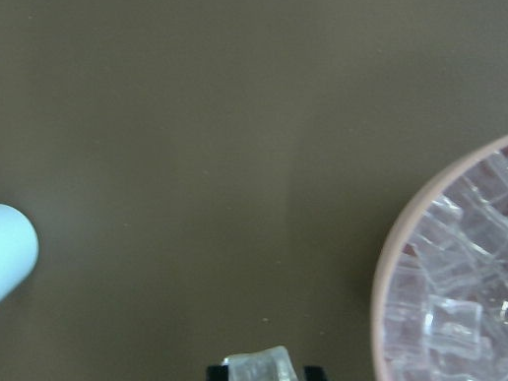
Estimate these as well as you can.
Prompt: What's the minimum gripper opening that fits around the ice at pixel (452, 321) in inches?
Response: To fit around the ice at pixel (452, 321), the fingers should spread 1 in.

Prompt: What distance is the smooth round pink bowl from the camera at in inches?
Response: From the lens, the smooth round pink bowl is about 8 in away.

